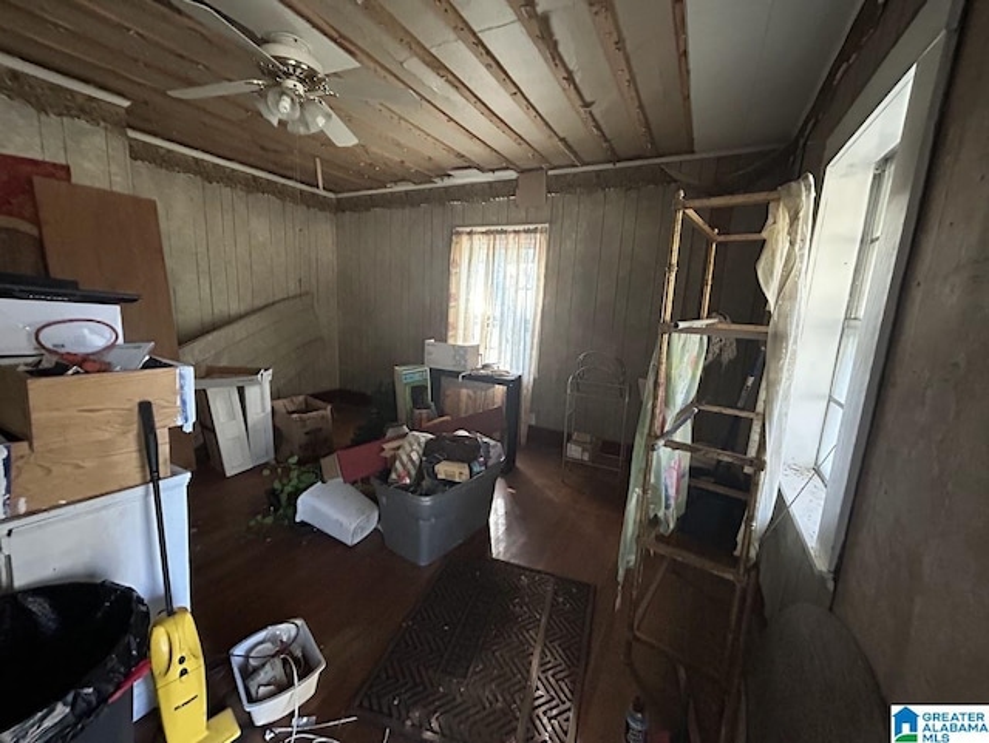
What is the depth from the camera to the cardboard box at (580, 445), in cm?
321.9
